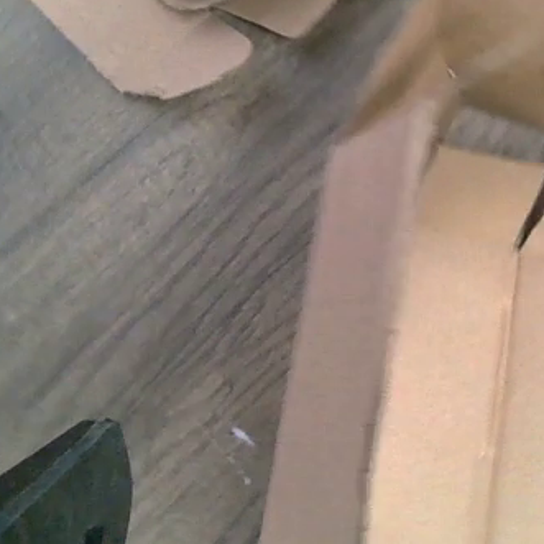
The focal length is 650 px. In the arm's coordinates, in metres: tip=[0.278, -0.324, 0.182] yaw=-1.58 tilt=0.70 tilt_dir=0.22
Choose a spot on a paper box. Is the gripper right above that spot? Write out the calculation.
Paper box: pixel (477, 313)
Spot straight below the gripper: (376, 437)
Offset right in the picture ≈ 0.022 m
Offset up in the picture ≈ 0.038 m
Picture right, in the arm's axes = (cos(yaw), sin(yaw)) = (cos(-1.58), sin(-1.58)) = (-0.009, -1.000)
Picture up, in the arm's axes = (-sin(yaw), cos(yaw)) = (1.000, -0.009)
Move = offset right × picture right + offset up × picture up = 0.022 × (-0.009, -1.000) + 0.038 × (1.000, -0.009) = (0.038, -0.022) m
Goal = tip + move = (0.278, -0.324) + (0.038, -0.022) = (0.316, -0.346) m
Length of the move = √(0.038² + (-0.022)²) = 0.044 m
Lined up (within 0.02 m)? 0.044 ≥ 0.02, so no
